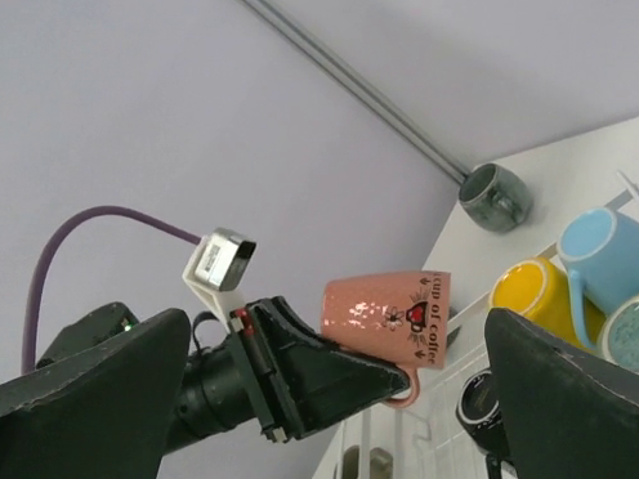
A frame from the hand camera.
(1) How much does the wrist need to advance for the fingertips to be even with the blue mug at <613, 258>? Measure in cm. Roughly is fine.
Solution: ~18 cm
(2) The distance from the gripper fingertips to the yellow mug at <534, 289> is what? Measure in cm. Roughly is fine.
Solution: ~37 cm
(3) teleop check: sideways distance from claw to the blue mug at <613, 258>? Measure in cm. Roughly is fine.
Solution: 22 cm to the right
